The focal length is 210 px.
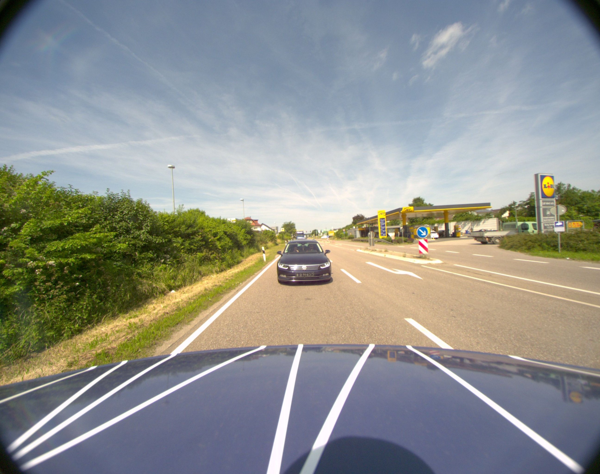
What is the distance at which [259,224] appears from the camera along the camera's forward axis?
79.4m

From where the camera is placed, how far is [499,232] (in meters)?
21.1

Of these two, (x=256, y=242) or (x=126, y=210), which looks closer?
(x=126, y=210)

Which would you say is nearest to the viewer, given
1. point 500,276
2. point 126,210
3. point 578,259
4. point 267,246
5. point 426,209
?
point 500,276

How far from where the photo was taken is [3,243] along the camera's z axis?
178 inches

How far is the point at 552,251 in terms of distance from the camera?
1304cm

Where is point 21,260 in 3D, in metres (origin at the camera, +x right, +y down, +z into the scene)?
(-5.56, 0.42, 4.19)

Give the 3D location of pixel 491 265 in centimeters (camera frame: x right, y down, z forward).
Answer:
(928, 127, 1028)

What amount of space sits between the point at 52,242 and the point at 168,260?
4620 mm

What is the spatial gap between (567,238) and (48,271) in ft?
76.0

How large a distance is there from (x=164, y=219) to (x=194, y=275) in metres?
3.53

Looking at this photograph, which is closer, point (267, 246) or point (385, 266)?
point (385, 266)

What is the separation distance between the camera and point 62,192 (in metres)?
7.40

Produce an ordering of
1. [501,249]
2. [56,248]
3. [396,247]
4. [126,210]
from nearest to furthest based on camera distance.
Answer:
[56,248] → [126,210] → [501,249] → [396,247]

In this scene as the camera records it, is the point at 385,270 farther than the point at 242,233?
No

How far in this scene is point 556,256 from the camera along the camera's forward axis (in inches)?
477

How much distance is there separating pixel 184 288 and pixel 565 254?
67.5 feet

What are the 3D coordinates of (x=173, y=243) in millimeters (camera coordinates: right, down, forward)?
(-6506, 204, 10740)

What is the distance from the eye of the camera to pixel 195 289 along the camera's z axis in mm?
8485

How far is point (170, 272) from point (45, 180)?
456 centimetres

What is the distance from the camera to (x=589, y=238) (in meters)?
12.1

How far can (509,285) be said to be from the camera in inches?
257

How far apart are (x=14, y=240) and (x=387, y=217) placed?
48829 millimetres
